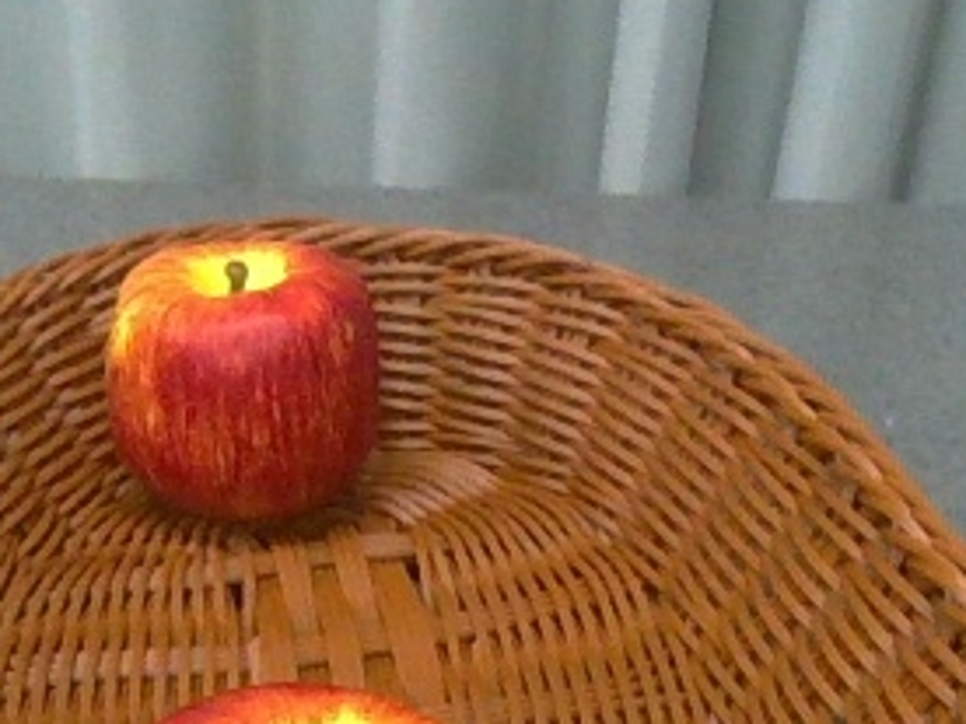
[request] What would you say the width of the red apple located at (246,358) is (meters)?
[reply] 0.066 m.
